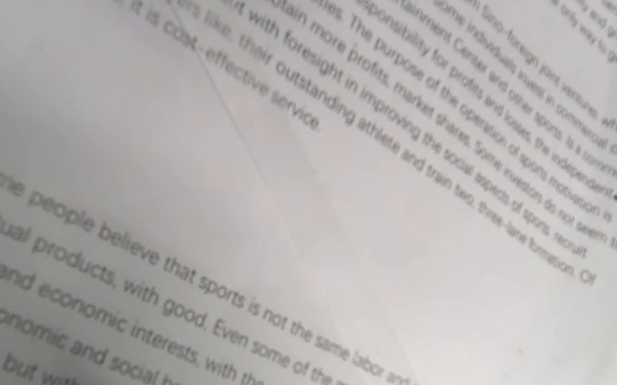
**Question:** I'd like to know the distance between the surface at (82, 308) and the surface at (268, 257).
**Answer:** ~37mm

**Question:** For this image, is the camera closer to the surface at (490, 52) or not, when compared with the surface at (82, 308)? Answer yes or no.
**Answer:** no

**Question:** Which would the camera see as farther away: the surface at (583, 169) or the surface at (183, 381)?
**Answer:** Probably the surface at (583, 169).

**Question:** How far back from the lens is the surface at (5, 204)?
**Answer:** Roughly 80mm.

